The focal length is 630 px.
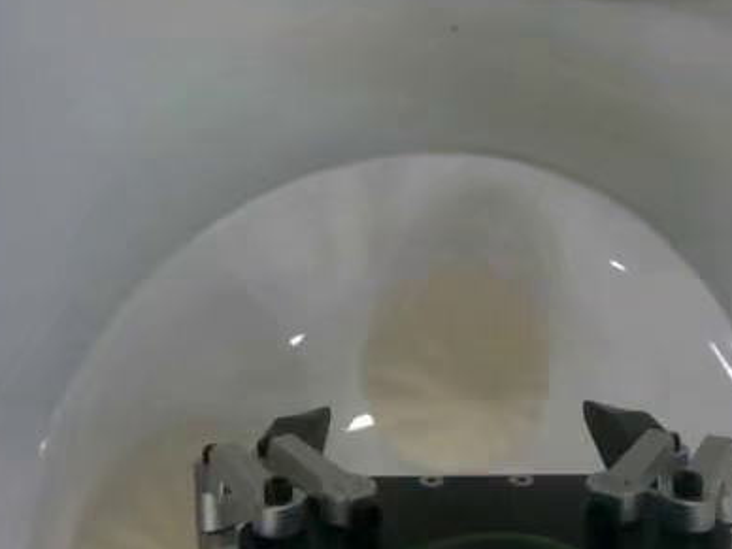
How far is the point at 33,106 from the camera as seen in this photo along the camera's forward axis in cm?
24.4

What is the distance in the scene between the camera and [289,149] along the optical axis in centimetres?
25.5

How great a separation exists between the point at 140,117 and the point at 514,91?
15.2 cm

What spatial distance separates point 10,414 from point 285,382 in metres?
0.100

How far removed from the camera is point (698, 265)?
27.7 centimetres

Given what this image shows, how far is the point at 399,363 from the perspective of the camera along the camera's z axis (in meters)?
0.257

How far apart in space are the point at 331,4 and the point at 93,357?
0.164 metres

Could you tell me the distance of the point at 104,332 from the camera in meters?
0.239

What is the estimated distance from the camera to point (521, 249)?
0.836 feet

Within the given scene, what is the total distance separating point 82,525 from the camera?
24.2 cm

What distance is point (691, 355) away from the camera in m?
0.258

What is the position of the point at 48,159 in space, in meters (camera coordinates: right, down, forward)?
(-0.117, -0.043, 0.246)

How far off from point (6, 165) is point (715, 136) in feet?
0.980

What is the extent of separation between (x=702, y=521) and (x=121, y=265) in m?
0.213

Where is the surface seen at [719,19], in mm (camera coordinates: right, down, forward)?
(167, -120, 277)

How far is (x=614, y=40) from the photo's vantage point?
27.1 centimetres

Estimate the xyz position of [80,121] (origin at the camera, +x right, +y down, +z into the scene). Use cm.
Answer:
(-10.6, -5.7, 24.6)

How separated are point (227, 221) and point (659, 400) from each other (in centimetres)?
19.9
